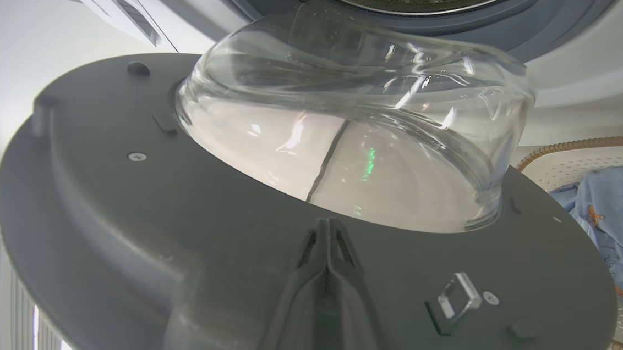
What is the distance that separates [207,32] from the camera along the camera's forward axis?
1.043ft

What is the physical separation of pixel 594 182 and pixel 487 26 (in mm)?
293

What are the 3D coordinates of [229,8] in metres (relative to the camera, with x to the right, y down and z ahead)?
(-0.084, -0.171, 0.283)

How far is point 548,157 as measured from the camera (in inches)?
15.56

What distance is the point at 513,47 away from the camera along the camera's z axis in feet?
0.870

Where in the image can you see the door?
[131, 216]

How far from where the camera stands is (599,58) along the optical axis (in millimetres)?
237

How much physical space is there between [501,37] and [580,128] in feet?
0.653

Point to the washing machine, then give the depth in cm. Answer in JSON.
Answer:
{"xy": [571, 78], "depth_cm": 28.0}

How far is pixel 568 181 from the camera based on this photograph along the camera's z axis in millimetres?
406

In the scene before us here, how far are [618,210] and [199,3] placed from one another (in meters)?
0.568

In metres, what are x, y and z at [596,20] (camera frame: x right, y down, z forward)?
(0.226, -0.123, 0.200)

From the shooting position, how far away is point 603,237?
0.345 meters

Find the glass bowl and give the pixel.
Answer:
(351,128)

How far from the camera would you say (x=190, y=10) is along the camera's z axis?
291 mm

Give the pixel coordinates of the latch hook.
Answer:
(455,300)

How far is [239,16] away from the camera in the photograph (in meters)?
0.290
